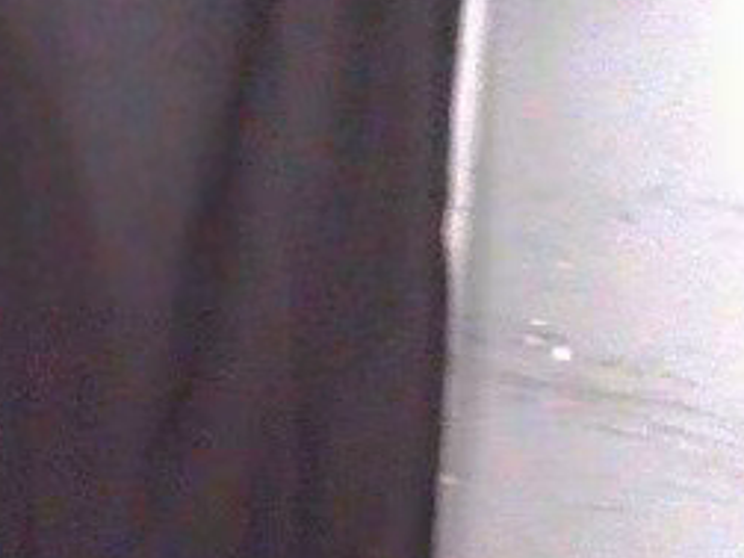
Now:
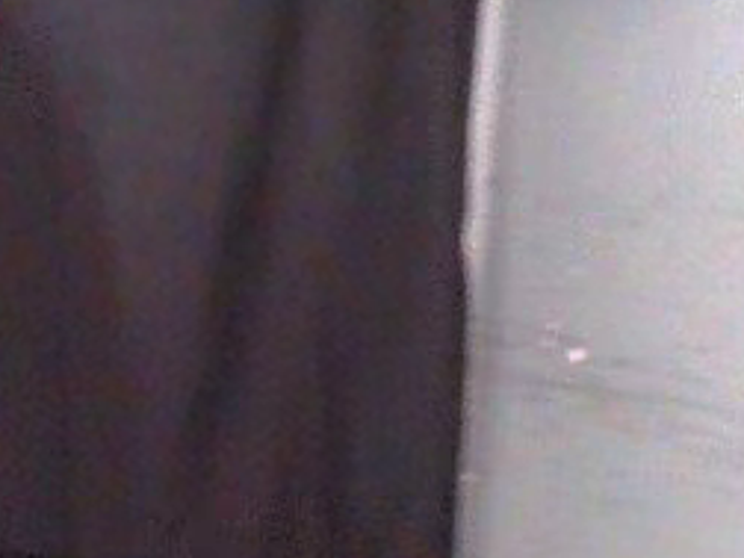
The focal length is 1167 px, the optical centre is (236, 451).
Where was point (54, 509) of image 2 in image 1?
[15, 509]
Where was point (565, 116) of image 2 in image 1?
[552, 102]
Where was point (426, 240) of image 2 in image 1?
[406, 231]
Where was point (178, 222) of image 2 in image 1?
[146, 210]
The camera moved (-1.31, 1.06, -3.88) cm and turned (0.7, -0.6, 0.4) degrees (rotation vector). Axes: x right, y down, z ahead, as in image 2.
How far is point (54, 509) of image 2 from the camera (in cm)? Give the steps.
Same point in image 1: (15, 509)
Lens distortion: small
Corrected for the turn = (15, 509) rotated by (-0.7, 0.6, -0.4) degrees = (28, 525)
Shift in x = 28 - 54 = -26 px
Pixels from centre = 28 - 236 = -208 px
Depth = (focal length * move right - pixels from centre * move ahead) / shift = (1167 * (-1.31) - (-208) * (-3.88)) / (-26) = (-1528.77 - 807.04) / (-26) = -2335.81 / (-26) = 89.8 cm
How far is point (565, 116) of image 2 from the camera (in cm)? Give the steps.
Same point in image 1: (552, 102)
Lens distortion: small
Corrected for the turn = (552, 102) rotated by (-0.7, 0.6, -0.4) degrees = (562, 114)
Shift in x = 562 - 565 = -3 px, too small to triangulate
Depth by eye ~ 83.9 cm
